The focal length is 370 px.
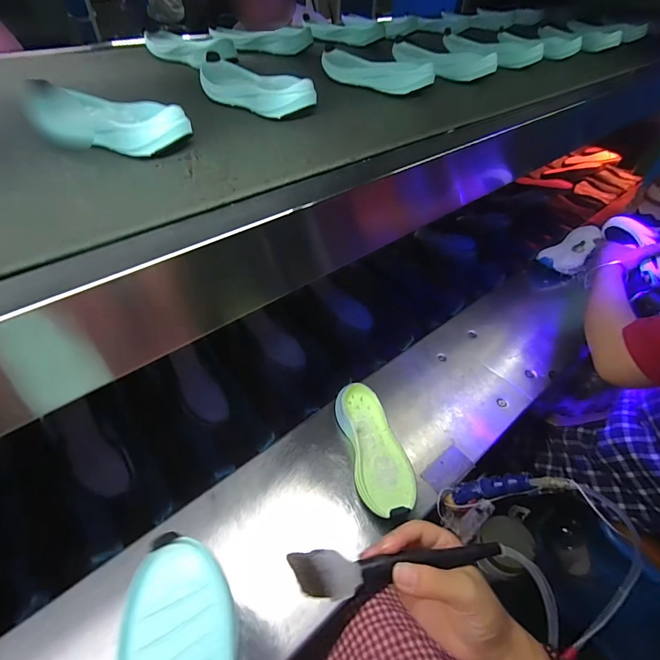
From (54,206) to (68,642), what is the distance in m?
0.515

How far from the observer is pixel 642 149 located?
128.0 cm

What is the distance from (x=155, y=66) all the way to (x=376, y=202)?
19.40 inches

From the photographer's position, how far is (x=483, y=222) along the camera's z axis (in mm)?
1236

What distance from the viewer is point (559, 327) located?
86.2 cm

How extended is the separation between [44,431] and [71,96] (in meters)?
0.498

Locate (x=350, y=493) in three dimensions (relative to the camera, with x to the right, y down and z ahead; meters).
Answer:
(0.031, 0.250, 0.567)

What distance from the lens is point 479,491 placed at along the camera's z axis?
20.33 inches

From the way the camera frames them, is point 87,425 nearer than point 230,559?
No

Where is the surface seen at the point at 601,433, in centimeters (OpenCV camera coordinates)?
(55.0, 20.9, 75.5)

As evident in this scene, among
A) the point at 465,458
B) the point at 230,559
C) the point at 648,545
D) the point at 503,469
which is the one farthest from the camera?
the point at 503,469

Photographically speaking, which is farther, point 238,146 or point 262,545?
point 262,545

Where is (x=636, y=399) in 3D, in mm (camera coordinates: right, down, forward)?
(608, 138, 739)

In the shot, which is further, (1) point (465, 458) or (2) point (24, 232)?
(1) point (465, 458)

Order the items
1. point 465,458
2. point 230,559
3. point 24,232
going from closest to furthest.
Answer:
1. point 24,232
2. point 230,559
3. point 465,458

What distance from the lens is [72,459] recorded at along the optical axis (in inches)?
23.51

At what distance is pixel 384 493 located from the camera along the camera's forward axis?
0.551m

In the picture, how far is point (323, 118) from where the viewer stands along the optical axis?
0.533 meters

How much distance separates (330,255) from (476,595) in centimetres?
68.0

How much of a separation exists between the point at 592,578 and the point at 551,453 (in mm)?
349

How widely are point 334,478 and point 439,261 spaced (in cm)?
73.5

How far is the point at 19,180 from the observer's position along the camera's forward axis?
36.9 cm

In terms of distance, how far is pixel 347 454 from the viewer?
24.11 inches
